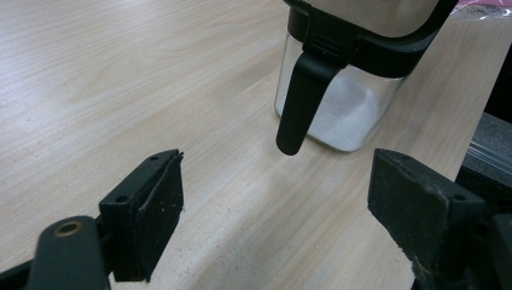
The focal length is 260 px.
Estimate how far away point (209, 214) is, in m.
0.146
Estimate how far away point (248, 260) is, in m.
0.133
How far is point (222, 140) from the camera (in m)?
0.181
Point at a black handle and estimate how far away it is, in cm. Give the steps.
Position in the image: (315, 70)
Endpoints: (286, 96), (316, 111)
Size in the image = sqrt((316 - 286)^2 + (111 - 96)^2) = 34 px
Actual size: about 1.7 cm
Depth = focal length * actual size / size in the image = 260 * 1.7 / 34 = 13.0 cm
